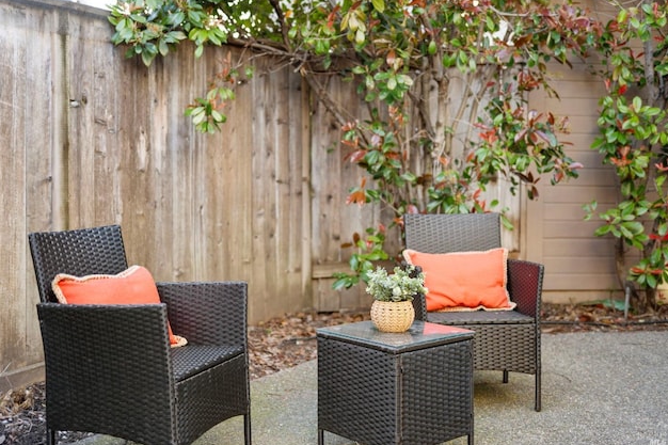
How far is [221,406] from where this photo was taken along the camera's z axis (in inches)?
101

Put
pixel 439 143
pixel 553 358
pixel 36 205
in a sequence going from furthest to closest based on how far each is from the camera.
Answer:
1. pixel 439 143
2. pixel 553 358
3. pixel 36 205

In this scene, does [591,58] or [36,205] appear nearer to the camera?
[36,205]

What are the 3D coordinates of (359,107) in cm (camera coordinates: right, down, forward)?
(17, -79, 521)

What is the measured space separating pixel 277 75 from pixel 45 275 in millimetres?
2698

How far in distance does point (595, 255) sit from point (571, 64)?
4.46ft

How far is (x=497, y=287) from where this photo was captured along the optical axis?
3514mm

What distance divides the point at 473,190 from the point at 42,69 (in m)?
2.87

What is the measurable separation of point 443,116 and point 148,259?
2088 millimetres

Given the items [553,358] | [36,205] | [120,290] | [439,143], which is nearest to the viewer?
[120,290]

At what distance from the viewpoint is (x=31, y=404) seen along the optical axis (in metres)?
3.19

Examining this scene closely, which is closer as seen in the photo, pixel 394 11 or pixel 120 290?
pixel 120 290

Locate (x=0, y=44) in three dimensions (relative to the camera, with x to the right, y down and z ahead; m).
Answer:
(-1.41, -0.76, 3.23)

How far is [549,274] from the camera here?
17.8ft

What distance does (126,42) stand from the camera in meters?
3.73

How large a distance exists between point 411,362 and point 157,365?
0.82 meters

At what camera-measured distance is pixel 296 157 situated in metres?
5.07

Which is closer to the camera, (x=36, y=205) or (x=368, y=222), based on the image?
(x=36, y=205)

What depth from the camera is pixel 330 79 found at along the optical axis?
16.9 feet

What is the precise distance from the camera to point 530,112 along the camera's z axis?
4409mm

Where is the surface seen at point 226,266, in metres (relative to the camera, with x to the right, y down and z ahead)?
(-0.65, 0.26, 4.60)

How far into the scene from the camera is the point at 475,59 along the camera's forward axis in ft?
15.9

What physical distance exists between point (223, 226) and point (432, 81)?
1.79 m
